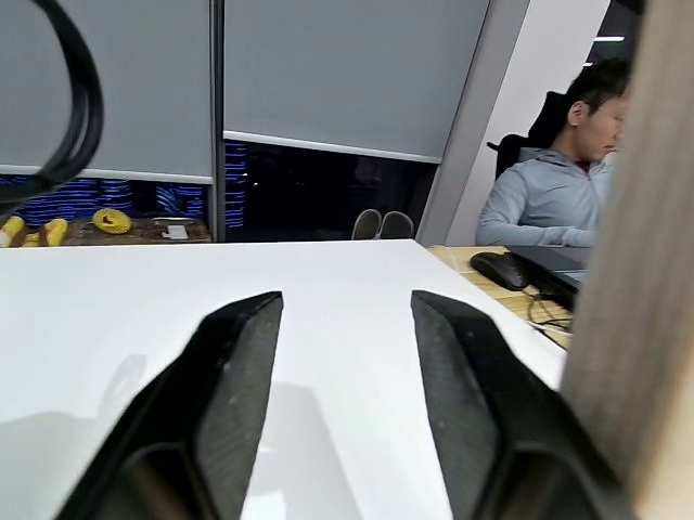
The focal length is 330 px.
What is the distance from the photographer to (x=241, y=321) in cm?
7.3

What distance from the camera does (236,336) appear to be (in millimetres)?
69

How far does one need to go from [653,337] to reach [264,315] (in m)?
0.07

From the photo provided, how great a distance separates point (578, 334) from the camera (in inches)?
2.41

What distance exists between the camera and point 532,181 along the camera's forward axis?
1008 mm

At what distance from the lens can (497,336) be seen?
6.9 centimetres

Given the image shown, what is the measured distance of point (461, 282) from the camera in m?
0.53

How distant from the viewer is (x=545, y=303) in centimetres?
52.7

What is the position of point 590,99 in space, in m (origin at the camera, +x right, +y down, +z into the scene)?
(0.691, -0.511, 0.928)

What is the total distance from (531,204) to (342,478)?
1.03 metres

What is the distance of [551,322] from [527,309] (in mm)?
38

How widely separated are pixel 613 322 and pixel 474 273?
1.871ft

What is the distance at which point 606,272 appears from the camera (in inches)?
2.19

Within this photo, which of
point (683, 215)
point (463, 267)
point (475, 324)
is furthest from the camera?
point (463, 267)

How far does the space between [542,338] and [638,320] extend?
0.43 m

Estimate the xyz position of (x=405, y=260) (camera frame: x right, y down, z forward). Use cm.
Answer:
(10.0, -3.2, 56.6)

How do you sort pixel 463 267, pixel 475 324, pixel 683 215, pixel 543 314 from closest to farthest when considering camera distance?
pixel 683 215, pixel 475 324, pixel 543 314, pixel 463 267

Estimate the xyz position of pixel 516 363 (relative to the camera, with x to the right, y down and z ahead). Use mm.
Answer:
(33, 16, 64)

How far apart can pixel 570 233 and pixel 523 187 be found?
22.0 centimetres

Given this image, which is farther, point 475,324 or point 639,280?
point 475,324

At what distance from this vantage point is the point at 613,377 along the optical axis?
5.5 cm

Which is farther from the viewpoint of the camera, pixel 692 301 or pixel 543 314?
pixel 543 314

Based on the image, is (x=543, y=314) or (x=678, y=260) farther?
(x=543, y=314)
